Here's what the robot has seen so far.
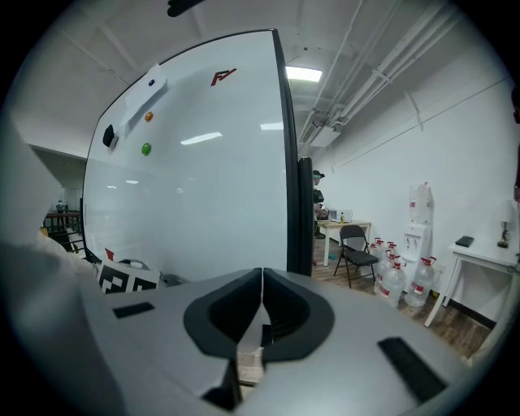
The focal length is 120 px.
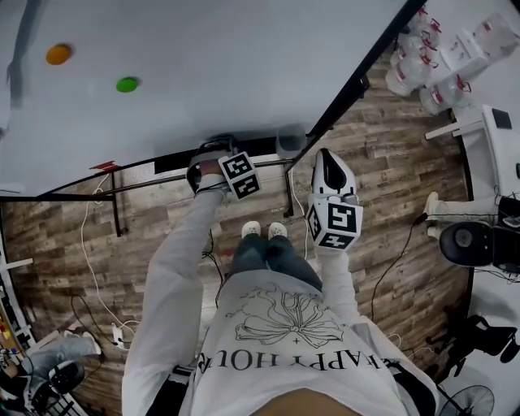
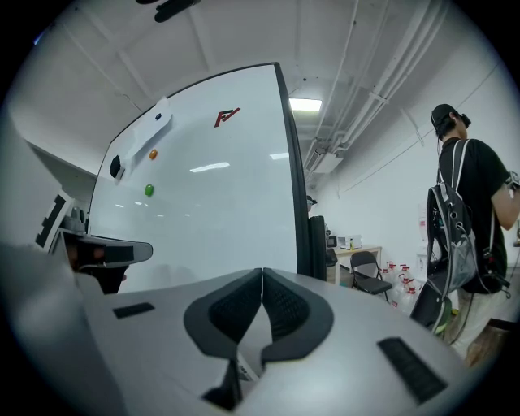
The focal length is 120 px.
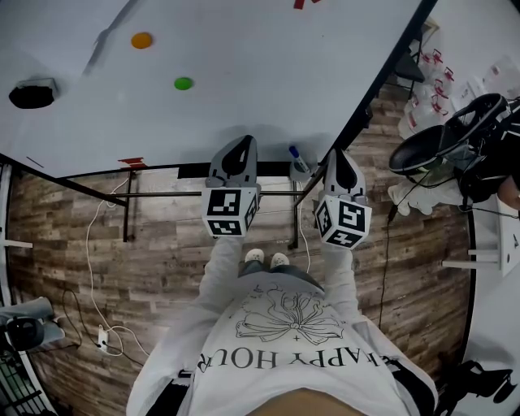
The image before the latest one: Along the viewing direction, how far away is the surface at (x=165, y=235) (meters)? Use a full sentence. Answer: From where the picture was taken, the surface at (x=165, y=235) is about 0.213 m away.
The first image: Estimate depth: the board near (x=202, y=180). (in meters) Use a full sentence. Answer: The camera sees the board near (x=202, y=180) at a depth of 0.210 m.
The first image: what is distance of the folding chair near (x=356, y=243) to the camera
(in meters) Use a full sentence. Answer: Relative to the camera, the folding chair near (x=356, y=243) sits at a depth of 2.290 m.
